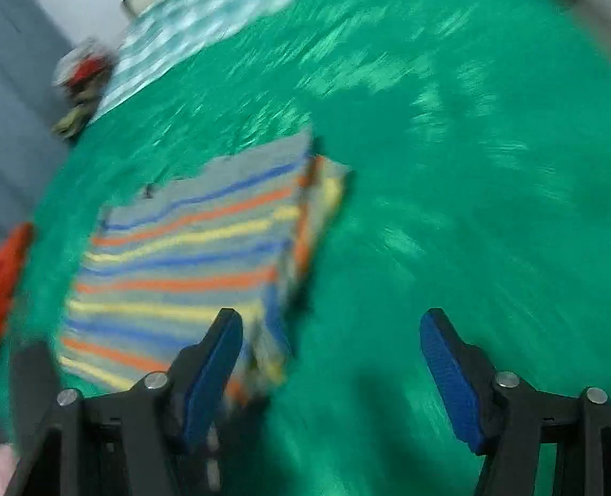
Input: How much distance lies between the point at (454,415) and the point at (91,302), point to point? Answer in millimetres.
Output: 414 millimetres
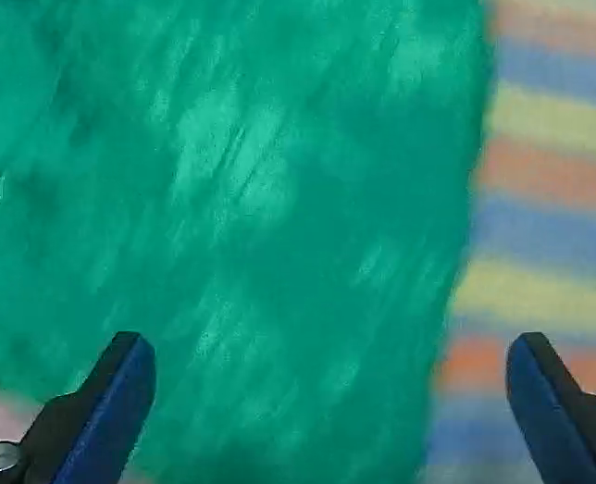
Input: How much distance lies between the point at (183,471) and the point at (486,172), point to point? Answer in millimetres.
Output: 148 millimetres
